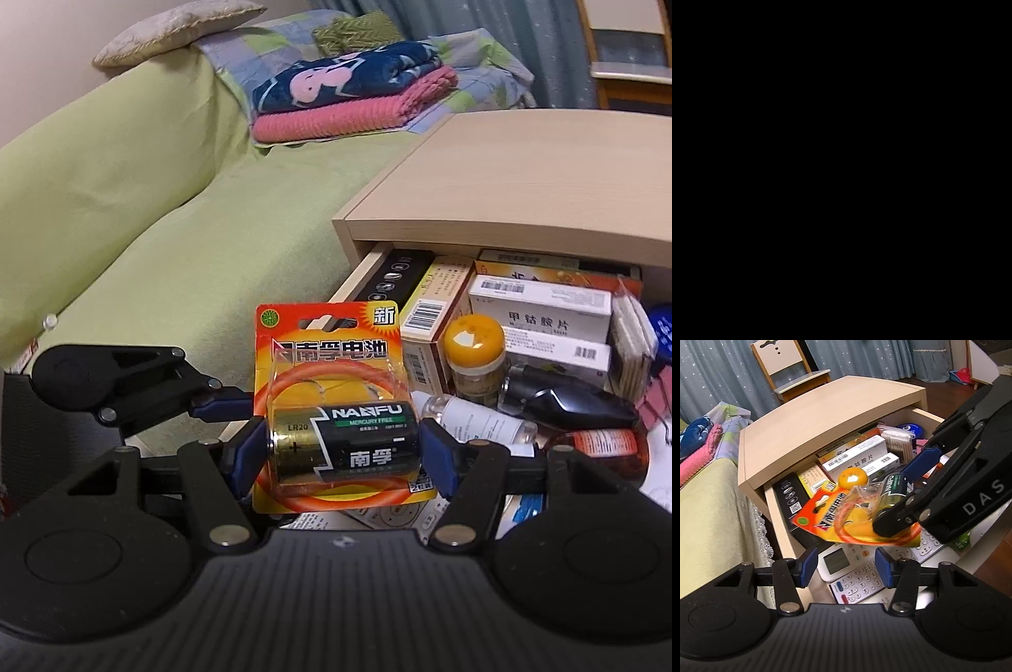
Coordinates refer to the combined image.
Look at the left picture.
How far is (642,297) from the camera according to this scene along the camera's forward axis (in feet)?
0.71

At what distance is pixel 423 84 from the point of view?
2.421 ft

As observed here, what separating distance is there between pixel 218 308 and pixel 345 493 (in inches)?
13.93

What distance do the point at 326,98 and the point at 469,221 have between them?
2.367ft

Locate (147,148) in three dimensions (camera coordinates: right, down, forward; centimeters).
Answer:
(-47.2, -46.6, 79.4)

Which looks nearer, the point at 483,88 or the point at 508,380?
the point at 508,380

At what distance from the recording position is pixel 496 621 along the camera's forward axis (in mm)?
36

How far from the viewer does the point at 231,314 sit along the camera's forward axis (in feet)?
1.46

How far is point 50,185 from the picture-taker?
641mm

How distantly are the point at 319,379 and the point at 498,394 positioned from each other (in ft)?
0.52

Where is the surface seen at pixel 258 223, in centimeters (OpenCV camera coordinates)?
(-11.9, -17.1, 55.9)

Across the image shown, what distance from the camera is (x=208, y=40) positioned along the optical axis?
806 millimetres

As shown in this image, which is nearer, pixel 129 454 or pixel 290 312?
pixel 129 454

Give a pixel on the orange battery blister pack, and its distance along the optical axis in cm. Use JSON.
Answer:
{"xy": [336, 408], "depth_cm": 13.6}

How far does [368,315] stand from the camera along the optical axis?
0.18 m

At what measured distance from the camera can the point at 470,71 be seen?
3.301 ft

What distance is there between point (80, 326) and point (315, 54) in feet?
3.62

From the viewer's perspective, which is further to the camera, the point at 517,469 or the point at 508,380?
the point at 508,380
